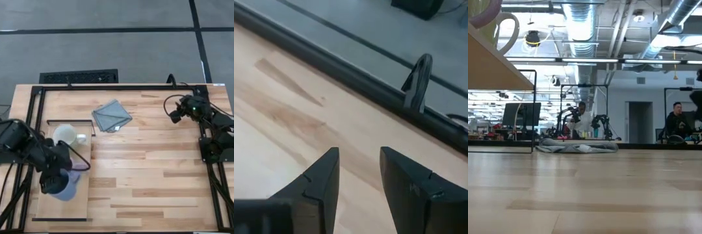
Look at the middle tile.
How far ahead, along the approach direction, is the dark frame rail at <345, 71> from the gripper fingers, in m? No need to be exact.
0.18 m
